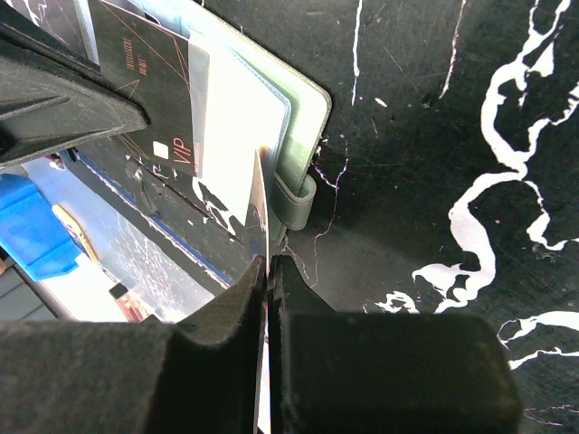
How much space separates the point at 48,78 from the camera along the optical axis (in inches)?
6.13

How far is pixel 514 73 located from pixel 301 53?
2.57 inches

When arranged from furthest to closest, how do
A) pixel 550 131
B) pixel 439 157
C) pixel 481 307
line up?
pixel 481 307
pixel 439 157
pixel 550 131

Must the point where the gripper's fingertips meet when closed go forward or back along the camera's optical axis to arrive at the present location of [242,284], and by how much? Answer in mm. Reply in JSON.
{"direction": "back", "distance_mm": 41}

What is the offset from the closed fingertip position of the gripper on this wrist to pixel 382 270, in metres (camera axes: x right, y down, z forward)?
(0.050, 0.006, 0.011)

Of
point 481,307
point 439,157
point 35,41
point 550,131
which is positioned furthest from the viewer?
point 35,41

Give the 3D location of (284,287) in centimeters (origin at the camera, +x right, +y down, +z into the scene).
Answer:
(-0.2, 2.0, 10.4)

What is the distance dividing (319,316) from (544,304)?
0.115 metres

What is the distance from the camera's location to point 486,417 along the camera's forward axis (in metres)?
0.029

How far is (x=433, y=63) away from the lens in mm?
95

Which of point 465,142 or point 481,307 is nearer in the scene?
point 465,142

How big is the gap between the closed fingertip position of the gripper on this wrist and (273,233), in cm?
3.6

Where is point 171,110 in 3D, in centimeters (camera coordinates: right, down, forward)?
(-5.8, -5.4, 17.4)

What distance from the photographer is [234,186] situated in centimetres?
18.9

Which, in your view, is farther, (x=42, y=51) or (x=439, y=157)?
(x=42, y=51)

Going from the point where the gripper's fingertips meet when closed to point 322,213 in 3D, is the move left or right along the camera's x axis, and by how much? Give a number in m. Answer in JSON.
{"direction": "right", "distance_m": 0.023}

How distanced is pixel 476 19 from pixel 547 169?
0.042 m

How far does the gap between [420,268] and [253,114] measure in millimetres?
93

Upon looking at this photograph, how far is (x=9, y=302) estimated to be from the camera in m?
2.166

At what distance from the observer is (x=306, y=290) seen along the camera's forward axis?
0.102 m

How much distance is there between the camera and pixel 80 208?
1.796 feet

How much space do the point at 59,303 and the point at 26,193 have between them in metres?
1.752

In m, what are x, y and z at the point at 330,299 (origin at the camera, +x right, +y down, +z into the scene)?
(0.023, 0.046, 0.206)

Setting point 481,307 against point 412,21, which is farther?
point 481,307

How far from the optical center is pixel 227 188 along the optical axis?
195mm

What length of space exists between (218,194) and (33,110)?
97 mm

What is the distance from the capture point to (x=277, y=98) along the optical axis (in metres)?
0.132
